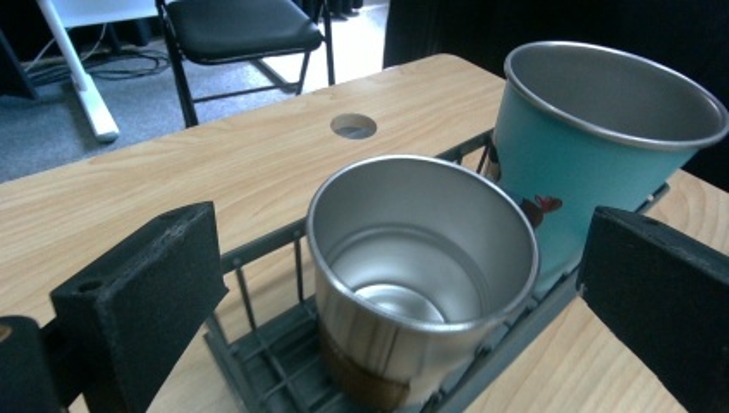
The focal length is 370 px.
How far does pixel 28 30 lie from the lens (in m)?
1.422

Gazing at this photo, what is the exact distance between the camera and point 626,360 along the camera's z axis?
0.235 m

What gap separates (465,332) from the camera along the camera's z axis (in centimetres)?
10.1

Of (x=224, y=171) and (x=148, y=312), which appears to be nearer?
(x=148, y=312)

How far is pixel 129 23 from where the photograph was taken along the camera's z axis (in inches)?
66.04

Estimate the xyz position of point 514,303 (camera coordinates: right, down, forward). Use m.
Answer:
(0.043, 0.027, 0.106)

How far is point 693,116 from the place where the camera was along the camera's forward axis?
153 mm

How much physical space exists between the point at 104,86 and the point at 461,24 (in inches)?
57.56

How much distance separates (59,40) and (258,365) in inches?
65.73

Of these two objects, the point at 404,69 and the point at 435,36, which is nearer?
the point at 404,69

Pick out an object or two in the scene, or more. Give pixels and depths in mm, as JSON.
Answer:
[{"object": "steel cup", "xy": [422, 284], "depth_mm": 194}, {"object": "basket", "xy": [260, 353], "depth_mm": 181}, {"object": "teal cup", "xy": [592, 145], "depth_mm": 132}]

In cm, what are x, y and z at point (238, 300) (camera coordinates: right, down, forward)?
(-8.3, 6.1, 24.4)

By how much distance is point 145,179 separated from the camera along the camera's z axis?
0.316 m

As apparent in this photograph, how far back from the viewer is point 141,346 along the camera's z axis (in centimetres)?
6.4

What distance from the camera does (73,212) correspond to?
284mm

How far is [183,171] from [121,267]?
295 millimetres

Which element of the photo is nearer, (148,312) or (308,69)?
(148,312)

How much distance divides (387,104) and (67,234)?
329 mm
